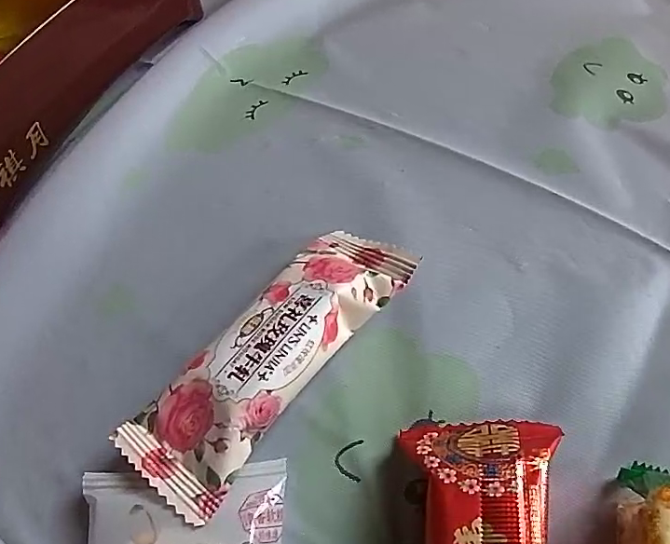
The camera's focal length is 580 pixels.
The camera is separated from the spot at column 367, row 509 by one hundred fifteen millimetres.
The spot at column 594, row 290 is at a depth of one hundred thirty-nine millimetres.
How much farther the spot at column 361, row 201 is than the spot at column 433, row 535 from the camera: sixty-six millimetres.
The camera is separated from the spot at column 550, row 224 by one hundred fifty-four millimetres.
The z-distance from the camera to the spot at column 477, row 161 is one hundred seventy-one millimetres.
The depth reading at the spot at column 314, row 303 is one hundred thirty millimetres.
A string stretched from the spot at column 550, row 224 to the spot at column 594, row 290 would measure twenty-four millimetres.
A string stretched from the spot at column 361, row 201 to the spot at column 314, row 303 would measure forty-seven millimetres.
